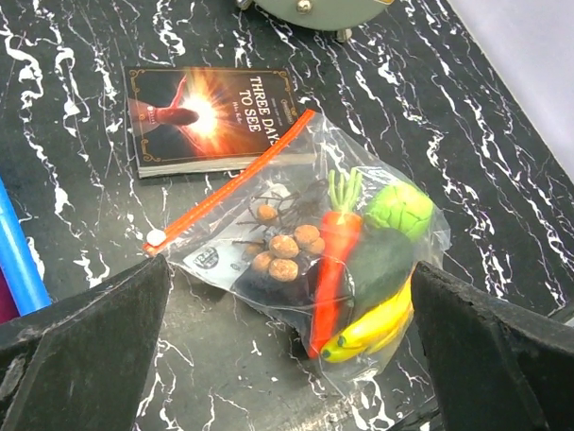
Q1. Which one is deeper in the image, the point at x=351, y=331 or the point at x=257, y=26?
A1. The point at x=257, y=26

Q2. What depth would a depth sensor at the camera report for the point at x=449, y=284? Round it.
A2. Approx. 11 centimeters

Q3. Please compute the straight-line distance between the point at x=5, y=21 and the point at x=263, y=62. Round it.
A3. Approx. 30 centimeters

